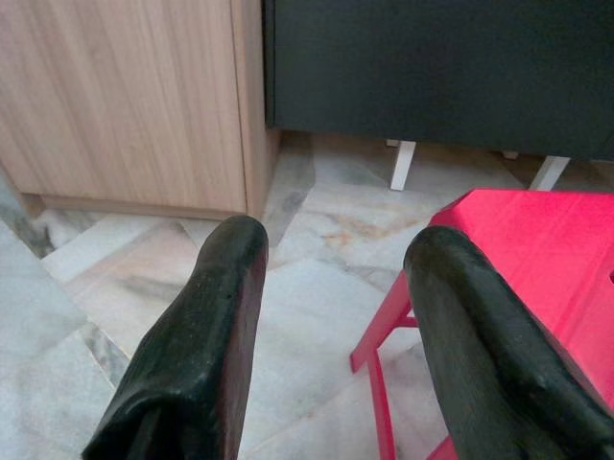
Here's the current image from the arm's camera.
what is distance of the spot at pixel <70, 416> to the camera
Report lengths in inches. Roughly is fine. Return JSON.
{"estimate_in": 26}
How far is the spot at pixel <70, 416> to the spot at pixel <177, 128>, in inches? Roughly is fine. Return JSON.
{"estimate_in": 22}
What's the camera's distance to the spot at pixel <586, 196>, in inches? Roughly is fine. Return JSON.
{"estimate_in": 17}
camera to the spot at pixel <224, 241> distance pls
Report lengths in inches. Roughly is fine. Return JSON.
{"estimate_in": 4}
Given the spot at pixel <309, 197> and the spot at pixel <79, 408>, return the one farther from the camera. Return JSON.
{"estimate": "spot at pixel <309, 197>"}
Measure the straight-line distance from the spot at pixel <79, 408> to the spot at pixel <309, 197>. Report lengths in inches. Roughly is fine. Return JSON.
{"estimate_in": 28}
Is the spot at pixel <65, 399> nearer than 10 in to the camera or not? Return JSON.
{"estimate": false}
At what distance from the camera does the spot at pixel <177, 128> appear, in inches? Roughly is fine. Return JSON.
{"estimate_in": 30}
